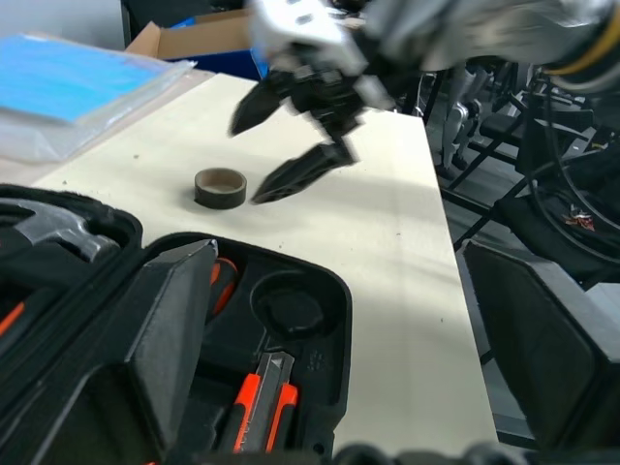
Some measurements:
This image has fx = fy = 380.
Question: distance from camera to the point at (499, 253)? Roughly is fine.
Answer: 87 mm

Question: What distance is the utility knife located at (263, 408) from the camera at? Roughly is fine.
Answer: 187 mm

Question: What's the distance to the point at (200, 394) from the camera position? Roughly is fine.
Answer: 187 mm

Question: Compared with the point at (396, 224), is the point at (189, 323) closer to the camera? Reply YES or NO.
Answer: YES

Question: Are the camera and the point at (62, 335) separated by more than 70 mm? Reply YES or NO.
Answer: YES

Question: What's the camera's distance to the point at (27, 294)? Roughly is fine.
Answer: 205 mm

Question: Measure the straight-line distance from the utility knife located at (263, 408) to the point at (396, 224). Roughly is fine.
Answer: 246 mm

Question: Where along the depth axis is the point at (278, 316), counting from the camera? Roughly is fine.
Answer: 236 mm

